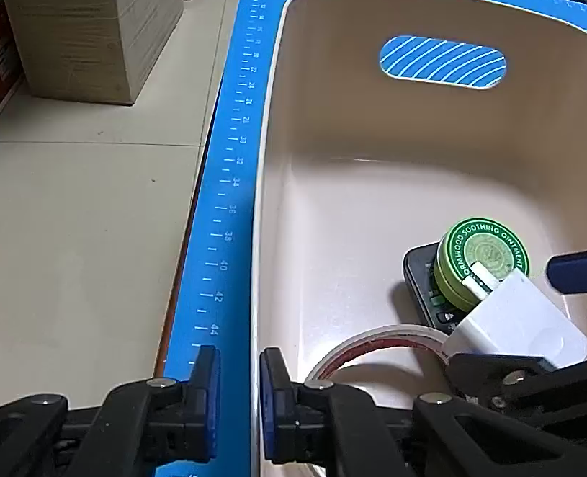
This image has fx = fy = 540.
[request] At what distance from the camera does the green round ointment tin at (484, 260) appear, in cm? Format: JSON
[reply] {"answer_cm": 25.0}
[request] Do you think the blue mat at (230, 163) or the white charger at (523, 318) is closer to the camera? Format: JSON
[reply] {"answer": "white charger"}
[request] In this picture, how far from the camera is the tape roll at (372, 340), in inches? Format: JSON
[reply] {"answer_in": 9.5}
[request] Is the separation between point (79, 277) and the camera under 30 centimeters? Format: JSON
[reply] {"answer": false}
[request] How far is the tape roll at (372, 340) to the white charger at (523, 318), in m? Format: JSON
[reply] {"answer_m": 0.071}
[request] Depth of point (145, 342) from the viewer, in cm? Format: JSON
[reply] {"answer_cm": 74.8}
